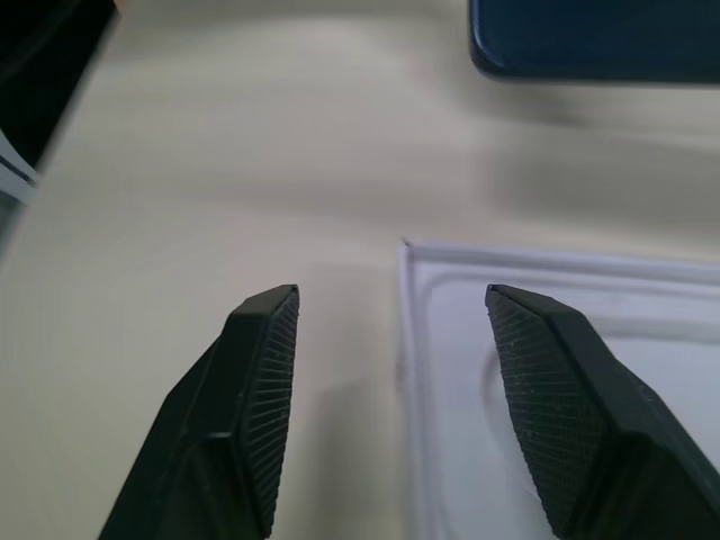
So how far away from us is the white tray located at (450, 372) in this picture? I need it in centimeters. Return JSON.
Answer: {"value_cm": 13.1}
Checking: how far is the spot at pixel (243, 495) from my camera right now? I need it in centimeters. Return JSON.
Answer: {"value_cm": 6.2}
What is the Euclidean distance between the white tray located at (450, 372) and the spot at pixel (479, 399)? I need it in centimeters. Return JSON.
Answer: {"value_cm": 1.1}
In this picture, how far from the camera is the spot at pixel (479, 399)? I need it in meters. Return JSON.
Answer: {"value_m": 0.127}
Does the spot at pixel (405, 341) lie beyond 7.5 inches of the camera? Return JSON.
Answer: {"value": false}
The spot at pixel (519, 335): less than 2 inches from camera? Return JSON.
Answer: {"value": false}
